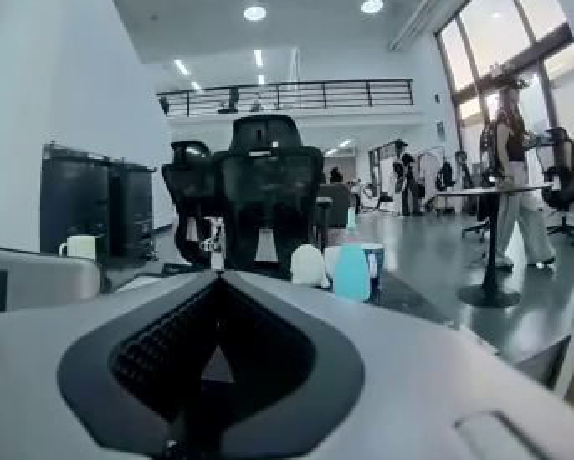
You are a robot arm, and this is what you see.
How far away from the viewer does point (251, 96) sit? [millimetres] 6052
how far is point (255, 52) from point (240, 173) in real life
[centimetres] 622.8
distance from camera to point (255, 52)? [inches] 218.3
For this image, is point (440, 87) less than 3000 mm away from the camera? No
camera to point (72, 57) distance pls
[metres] 1.383
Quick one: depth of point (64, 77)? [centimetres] 132.8
